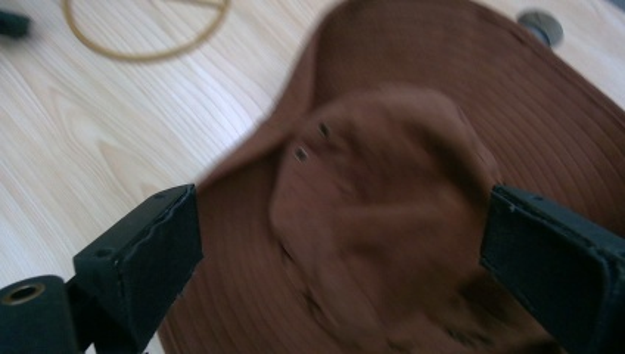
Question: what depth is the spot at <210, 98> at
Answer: about 292 millimeters

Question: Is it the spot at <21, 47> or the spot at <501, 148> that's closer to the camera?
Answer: the spot at <501, 148>

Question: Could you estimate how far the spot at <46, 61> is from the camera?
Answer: about 299 millimeters

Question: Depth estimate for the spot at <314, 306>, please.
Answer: about 229 millimeters

